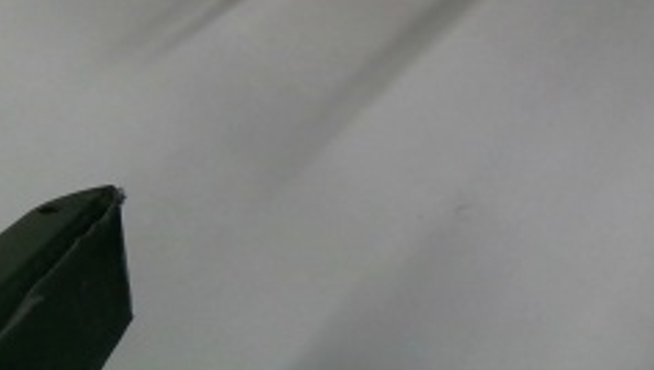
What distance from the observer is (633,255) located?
0.166m

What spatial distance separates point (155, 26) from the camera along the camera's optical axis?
22.2 cm

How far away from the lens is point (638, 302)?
159mm

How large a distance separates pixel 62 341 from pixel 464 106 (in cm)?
15.2

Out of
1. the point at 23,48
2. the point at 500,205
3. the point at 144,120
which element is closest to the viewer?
the point at 500,205

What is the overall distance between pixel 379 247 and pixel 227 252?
1.69 inches

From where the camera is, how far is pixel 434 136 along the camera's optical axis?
0.190 meters

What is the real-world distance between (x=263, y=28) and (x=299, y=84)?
0.100 ft

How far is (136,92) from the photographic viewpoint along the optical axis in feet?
0.671

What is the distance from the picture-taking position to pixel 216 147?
7.52 inches

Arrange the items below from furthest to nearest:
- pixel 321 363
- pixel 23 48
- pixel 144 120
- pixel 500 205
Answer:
1. pixel 23 48
2. pixel 144 120
3. pixel 500 205
4. pixel 321 363

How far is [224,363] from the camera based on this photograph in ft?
0.506

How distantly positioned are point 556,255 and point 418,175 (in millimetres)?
46

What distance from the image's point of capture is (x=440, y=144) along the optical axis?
18.8 centimetres

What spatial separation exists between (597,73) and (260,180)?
12.1 centimetres

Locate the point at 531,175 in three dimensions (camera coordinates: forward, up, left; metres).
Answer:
(0.181, 0.003, -0.062)

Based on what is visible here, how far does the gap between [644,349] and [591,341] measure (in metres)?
0.013

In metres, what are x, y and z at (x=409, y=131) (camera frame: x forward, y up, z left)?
(0.192, 0.017, -0.027)

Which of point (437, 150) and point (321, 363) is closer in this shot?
point (321, 363)

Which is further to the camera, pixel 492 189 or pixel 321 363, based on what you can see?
pixel 492 189

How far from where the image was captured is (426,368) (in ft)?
0.498

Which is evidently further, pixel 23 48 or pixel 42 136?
pixel 23 48

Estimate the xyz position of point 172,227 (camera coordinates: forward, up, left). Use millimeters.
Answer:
(176, -12, 45)
